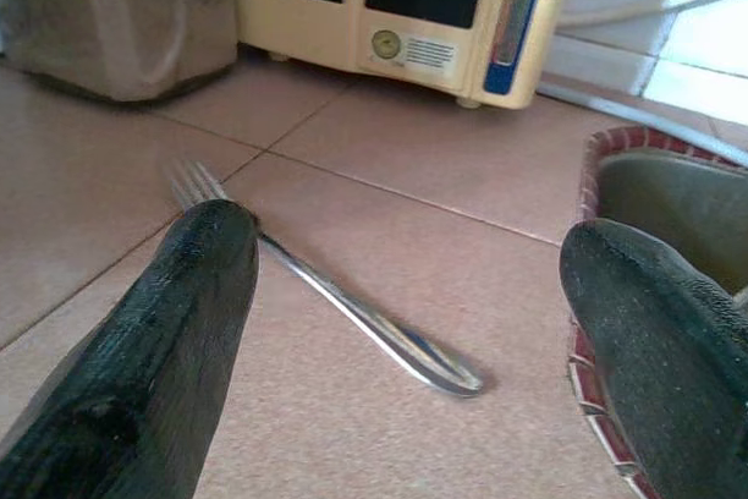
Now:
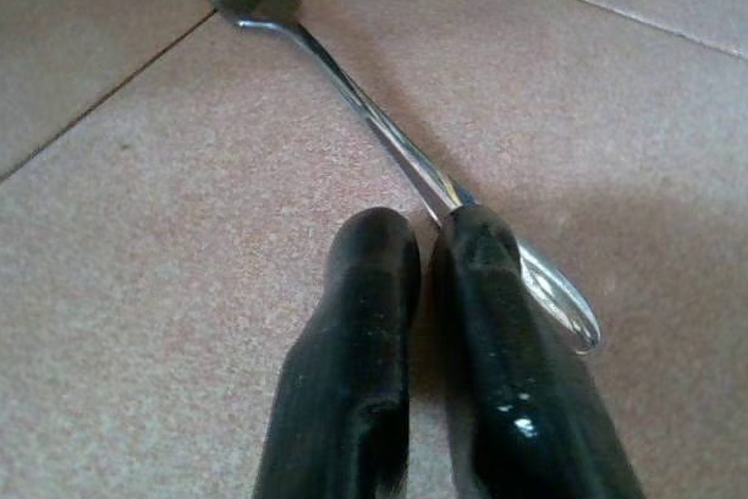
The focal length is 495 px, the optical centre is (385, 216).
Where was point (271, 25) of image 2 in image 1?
hidden
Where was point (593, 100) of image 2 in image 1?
[422, 263]
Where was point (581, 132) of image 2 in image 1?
[413, 283]
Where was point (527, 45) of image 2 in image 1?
[383, 231]
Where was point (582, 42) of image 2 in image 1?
[418, 227]
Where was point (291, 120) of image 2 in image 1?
hidden
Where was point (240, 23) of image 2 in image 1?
hidden
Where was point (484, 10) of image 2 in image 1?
[357, 209]
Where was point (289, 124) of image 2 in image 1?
hidden
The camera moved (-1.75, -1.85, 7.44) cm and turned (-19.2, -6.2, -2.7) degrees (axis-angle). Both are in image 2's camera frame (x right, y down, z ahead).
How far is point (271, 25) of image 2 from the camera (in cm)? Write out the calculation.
Same point in image 1: hidden, so can't triangulate
Depth by eye ≈ 15.0 cm
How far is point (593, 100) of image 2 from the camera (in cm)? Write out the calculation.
Same point in image 1: (422, 263)
Lens distortion: small
With the camera's turn undone = (422, 263) rotated by (19.2, 6.2, 2.7) degrees = (480, 97)
Disparity in x = 480 − 593 = -113 px
Pixels from centre = 480 − 385 = 95 px
Depth = (focal length × move right − pixels from centre × move ahead) ÷ disparity = (495 × (-1.75) − 95 × 7.44) ÷ (-113) = (-866.25 − 706.8) ÷ (-113) = -1573.05 ÷ (-113) = 13.9 cm
